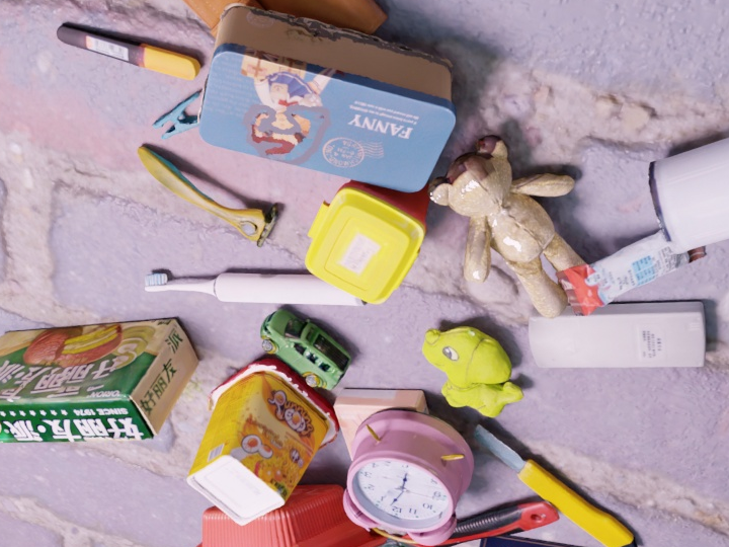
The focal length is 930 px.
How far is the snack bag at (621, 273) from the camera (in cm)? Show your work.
Opposite edges: (571, 308), (702, 246)
Real size across the line of sight ~ 10.7 cm
Size in the image = sqrt((702 - 571)**2 + (308 - 246)**2) = 145 px
Distance from the camera = focal length * real size / size in the image = 930 * 10.7 / 145 = 68.6 cm
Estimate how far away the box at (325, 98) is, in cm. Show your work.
Opposite edges: (208, 66), (455, 126)
Real size across the line of sight ~ 17.7 cm
Size in the image = sqrt((455 - 208)**2 + (126 - 66)**2) = 254 px
Distance from the camera = focal length * real size / size in the image = 930 * 17.7 / 254 = 64.8 cm
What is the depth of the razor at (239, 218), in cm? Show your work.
Opposite edges: (140, 145), (272, 228)
Real size across the line of sight ~ 13.3 cm
Size in the image = sqrt((272 - 140)**2 + (228 - 145)**2) = 156 px
Distance from the camera = focal length * real size / size in the image = 930 * 13.3 / 156 = 79.3 cm
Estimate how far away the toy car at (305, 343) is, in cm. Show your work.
Opposite edges: (265, 317), (343, 376)
Real size across the line of sight ~ 9.0 cm
Size in the image = sqrt((343 - 265)**2 + (376 - 317)**2) = 98 px
Distance from the camera = focal length * real size / size in the image = 930 * 9.0 / 98 = 85.4 cm
